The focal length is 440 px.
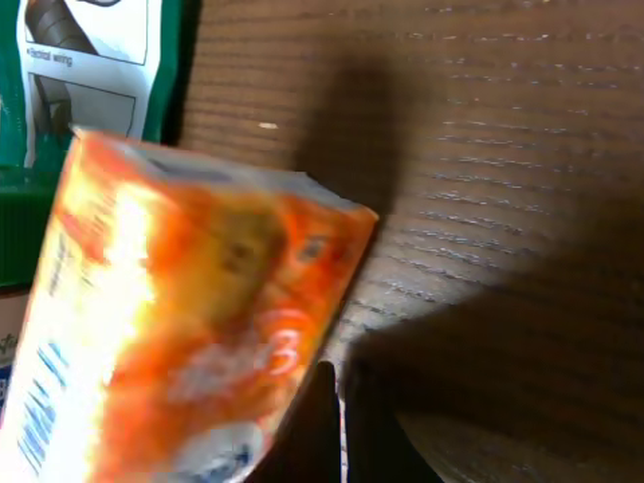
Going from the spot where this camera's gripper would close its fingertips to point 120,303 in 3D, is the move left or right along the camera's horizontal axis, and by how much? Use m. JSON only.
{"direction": "left", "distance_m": 0.032}

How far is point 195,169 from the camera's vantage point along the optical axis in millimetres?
68

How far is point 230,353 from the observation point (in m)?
0.074

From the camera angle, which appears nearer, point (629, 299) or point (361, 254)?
point (629, 299)

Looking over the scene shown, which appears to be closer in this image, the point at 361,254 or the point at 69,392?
the point at 69,392

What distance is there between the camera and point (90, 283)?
0.213 feet

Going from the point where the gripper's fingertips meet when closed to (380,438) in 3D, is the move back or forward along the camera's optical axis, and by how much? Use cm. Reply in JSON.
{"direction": "back", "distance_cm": 3.3}

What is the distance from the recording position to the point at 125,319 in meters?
0.064

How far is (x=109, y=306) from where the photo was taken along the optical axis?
6.4 centimetres

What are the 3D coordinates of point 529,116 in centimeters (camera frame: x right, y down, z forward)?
(3.7, -2.2, 7.6)

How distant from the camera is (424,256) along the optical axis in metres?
0.088

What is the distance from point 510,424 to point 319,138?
7.1 cm

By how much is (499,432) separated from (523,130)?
0.057 meters

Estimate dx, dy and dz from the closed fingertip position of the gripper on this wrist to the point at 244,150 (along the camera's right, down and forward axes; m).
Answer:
(-0.023, -0.058, 0.018)

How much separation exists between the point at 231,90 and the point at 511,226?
0.256ft

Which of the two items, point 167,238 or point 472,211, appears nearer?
point 167,238

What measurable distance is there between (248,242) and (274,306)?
15 mm

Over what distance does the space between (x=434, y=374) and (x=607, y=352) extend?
0.032 m

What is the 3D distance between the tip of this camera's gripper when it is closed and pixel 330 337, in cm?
1.4

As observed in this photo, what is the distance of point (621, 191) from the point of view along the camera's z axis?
6.9 centimetres

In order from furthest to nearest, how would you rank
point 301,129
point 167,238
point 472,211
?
point 301,129
point 472,211
point 167,238

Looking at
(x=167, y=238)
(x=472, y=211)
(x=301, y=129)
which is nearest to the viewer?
(x=167, y=238)

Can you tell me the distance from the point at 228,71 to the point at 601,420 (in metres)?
0.113

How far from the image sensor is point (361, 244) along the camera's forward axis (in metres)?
0.090

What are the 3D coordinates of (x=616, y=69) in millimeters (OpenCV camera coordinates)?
(48, -28, 69)

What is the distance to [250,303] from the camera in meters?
0.073

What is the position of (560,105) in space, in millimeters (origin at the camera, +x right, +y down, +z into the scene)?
(41, -24, 73)
